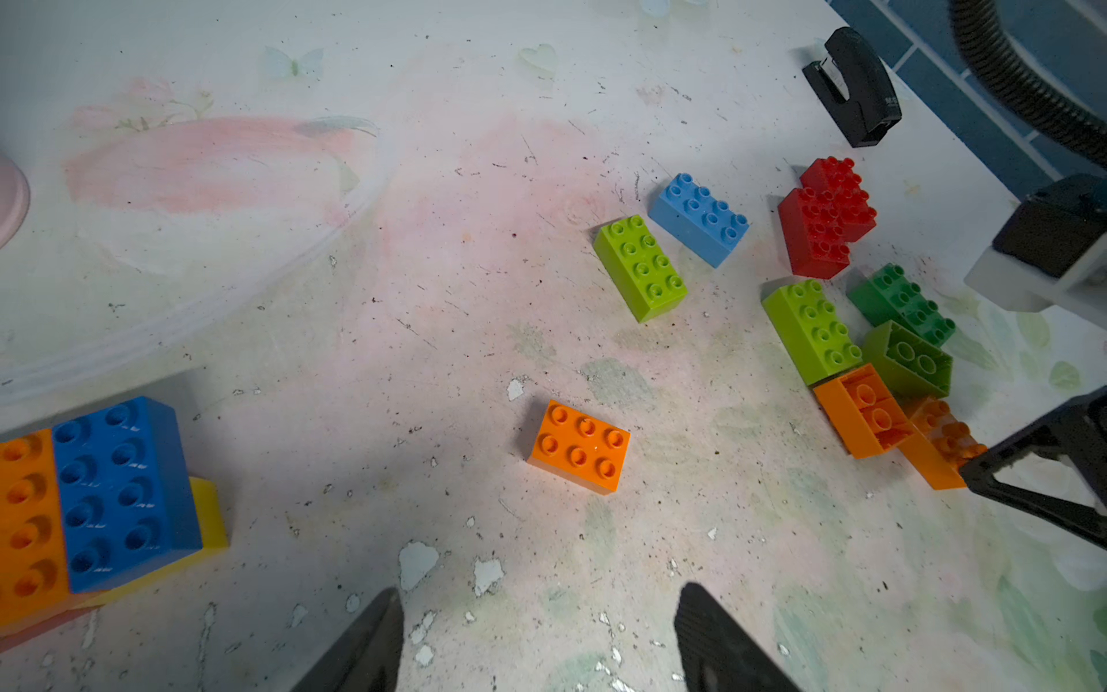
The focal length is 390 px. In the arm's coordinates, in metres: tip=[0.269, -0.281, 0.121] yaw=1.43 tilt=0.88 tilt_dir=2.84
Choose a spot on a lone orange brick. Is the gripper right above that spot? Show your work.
Lone orange brick: at (580, 445)
Where the gripper would land: (500, 566)
Offset right in the picture ≈ 0.038 m
Offset up in the picture ≈ 0.054 m
Picture right, in the arm's axes = (cos(yaw), sin(yaw)) = (cos(1.43), sin(1.43)) = (0.140, 0.990)
Picture up, in the arm's axes = (-sin(yaw), cos(yaw)) = (-0.990, 0.140)
Move = offset right × picture right + offset up × picture up = 0.038 × (0.140, 0.990) + 0.054 × (-0.990, 0.140) = (-0.048, 0.045) m
Goal = tip + move = (0.269, -0.281) + (-0.048, 0.045) = (0.221, -0.236) m
Distance to move = √((-0.048)² + 0.045²) = 0.066 m
Lined up (within 0.02 m)? 0.066 ≥ 0.02, so no
